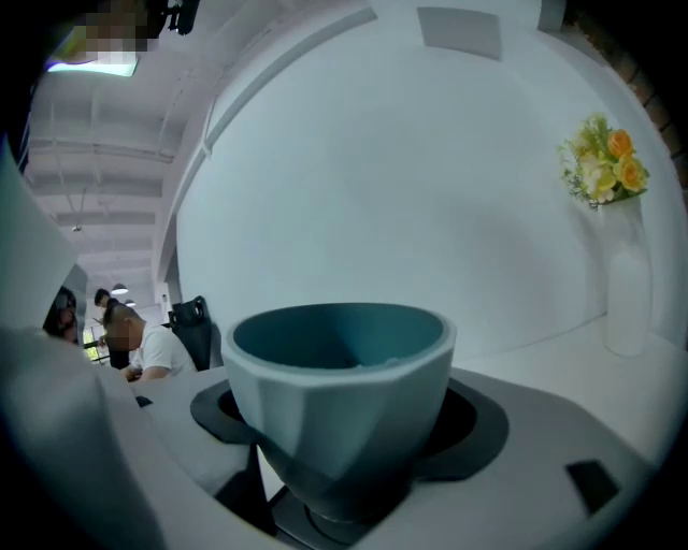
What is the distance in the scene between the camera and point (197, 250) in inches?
36.26

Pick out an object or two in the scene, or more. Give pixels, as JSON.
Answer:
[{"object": "flowers", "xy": [602, 161]}, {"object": "cup", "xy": [339, 365]}]

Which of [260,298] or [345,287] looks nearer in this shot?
[345,287]

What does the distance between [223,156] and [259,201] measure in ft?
2.065

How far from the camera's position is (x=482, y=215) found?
0.842ft

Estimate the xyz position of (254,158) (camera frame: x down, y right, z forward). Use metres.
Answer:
(-0.510, -0.382, 0.560)

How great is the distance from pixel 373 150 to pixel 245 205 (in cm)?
54.3

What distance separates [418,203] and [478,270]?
7.36 inches

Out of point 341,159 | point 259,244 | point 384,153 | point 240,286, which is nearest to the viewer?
point 384,153

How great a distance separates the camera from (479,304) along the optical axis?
274mm

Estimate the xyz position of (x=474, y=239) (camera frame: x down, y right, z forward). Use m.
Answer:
(-0.075, 0.265, 0.270)

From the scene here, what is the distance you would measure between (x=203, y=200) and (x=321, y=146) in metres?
1.005

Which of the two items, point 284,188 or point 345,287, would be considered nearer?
point 345,287

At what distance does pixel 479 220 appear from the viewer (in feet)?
0.853

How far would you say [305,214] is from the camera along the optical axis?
0.449 metres

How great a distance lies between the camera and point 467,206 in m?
0.269

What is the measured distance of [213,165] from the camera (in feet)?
2.580

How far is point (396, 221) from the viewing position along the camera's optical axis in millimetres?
340
